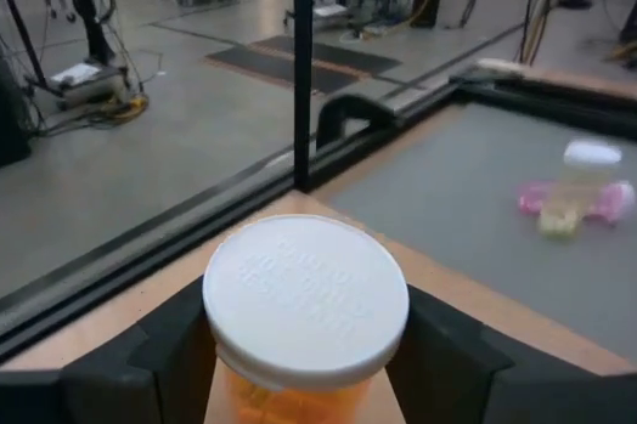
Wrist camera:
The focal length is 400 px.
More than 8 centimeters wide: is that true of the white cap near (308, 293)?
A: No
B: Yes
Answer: A
